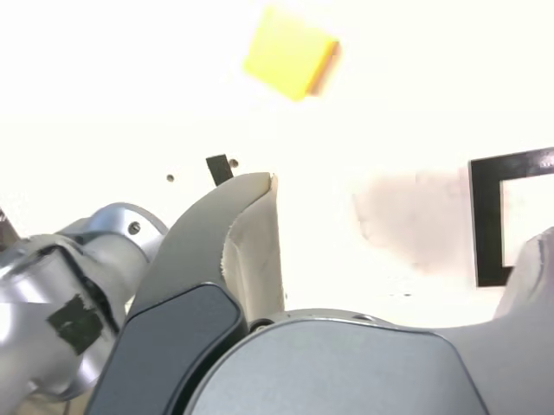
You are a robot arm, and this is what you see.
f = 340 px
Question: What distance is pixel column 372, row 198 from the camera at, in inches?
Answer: Roughly 10.0 in.

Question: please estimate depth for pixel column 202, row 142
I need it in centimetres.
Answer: Depth: 27.3 cm.

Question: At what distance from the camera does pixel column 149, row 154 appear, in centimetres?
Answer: I'd say 29.3 cm.

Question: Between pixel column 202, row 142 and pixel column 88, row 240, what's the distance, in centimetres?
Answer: Roughly 14.4 cm in a straight line.

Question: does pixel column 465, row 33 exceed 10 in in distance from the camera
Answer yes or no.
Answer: No.

